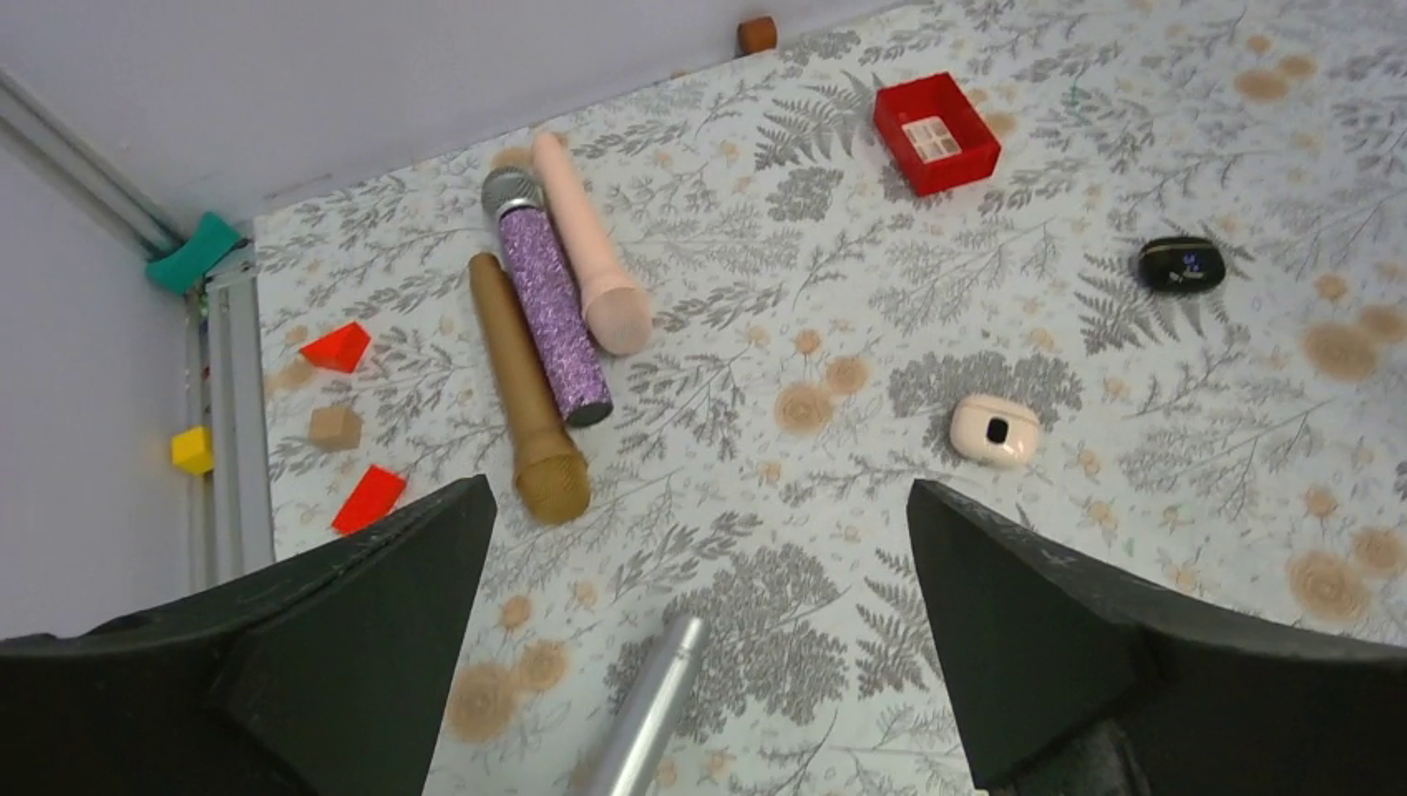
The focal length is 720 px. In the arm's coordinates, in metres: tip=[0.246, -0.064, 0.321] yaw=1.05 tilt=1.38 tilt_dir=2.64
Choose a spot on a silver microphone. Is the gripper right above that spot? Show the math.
Silver microphone: at (656, 705)
Where the gripper would land: (754, 693)
Error right in the image ≈ -0.053 m
Error up in the image ≈ -0.010 m
Image right, in the arm's axes = (cos(yaw), sin(yaw)) = (cos(1.05), sin(1.05)) = (0.498, 0.867)
Image up, in the arm's axes = (-sin(yaw), cos(yaw)) = (-0.867, 0.498)
Move = error right × image right + error up × image up = -0.053 × (0.498, 0.867) + (-0.010) × (-0.867, 0.498) = (-0.018, -0.051) m
Goal = tip + move = (0.246, -0.064) + (-0.018, -0.051) = (0.228, -0.115) m
Distance to move = √((-0.018)² + (-0.051)²) = 0.054 m
Lined up (within 0.02 m)? 0.054 ≥ 0.02, so no
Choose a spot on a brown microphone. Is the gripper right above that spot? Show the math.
Brown microphone: at (528, 398)
Where the gripper would land: (754, 693)
Error right in the image ≈ -0.147 m
Error up in the image ≈ 0.184 m
Image right, in the arm's axes = (cos(yaw), sin(yaw)) = (cos(1.05), sin(1.05)) = (0.498, 0.867)
Image up, in the arm's axes = (-sin(yaw), cos(yaw)) = (-0.867, 0.498)
Move = error right × image right + error up × image up = -0.147 × (0.498, 0.867) + 0.184 × (-0.867, 0.498) = (-0.233, -0.036) m
Goal = tip + move = (0.246, -0.064) + (-0.233, -0.036) = (0.013, -0.100) m
Distance to move = √((-0.233)² + (-0.036)²) = 0.236 m
Lined up (within 0.02 m)? 0.236 ≥ 0.02, so no
